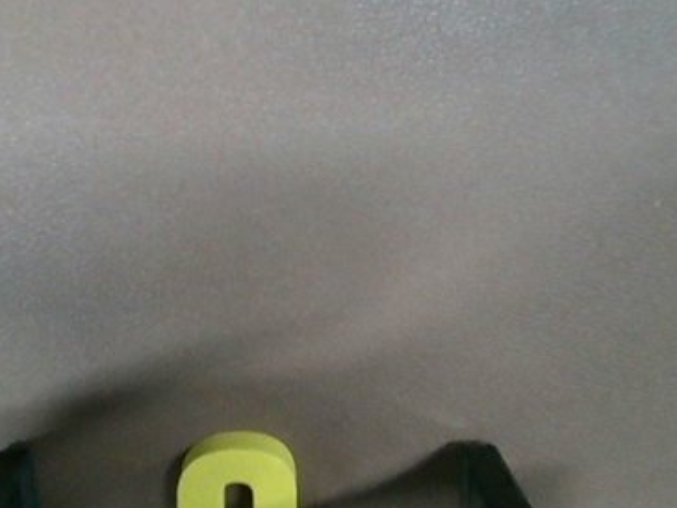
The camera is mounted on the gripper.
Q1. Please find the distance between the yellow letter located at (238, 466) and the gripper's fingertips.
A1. Estimated at 27 mm.

